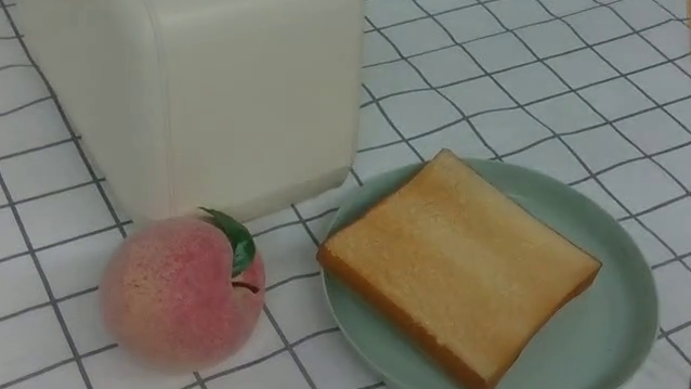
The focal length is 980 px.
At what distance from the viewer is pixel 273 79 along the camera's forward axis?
48.3 centimetres

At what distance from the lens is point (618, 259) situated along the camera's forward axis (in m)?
0.57

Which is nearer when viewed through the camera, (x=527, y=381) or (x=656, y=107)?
(x=527, y=381)

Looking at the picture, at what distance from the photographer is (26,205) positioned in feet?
1.87

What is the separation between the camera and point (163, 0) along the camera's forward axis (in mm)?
441

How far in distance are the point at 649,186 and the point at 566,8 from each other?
0.708 ft

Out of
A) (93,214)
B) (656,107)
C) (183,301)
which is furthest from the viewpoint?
(656,107)

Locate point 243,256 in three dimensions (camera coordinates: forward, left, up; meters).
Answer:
(0.478, 0.050, -0.030)

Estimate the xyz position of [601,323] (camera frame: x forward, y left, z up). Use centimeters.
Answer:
(55.1, -14.4, -7.3)

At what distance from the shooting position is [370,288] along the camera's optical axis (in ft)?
1.67

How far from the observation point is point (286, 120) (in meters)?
0.51

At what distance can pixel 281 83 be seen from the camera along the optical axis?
487mm

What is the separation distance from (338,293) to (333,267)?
16 millimetres

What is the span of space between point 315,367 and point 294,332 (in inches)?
1.00

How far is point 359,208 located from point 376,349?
0.10 metres

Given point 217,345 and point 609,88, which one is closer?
point 217,345

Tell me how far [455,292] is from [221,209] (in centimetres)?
13.1

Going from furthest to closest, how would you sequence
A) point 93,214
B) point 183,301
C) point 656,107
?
point 656,107 → point 93,214 → point 183,301

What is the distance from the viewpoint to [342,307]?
522mm

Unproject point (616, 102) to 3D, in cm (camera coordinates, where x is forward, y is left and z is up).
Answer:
(72.3, -20.3, 6.9)

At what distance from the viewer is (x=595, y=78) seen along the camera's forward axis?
0.74 metres

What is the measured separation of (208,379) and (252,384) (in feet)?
0.07

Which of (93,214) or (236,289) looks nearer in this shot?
(236,289)
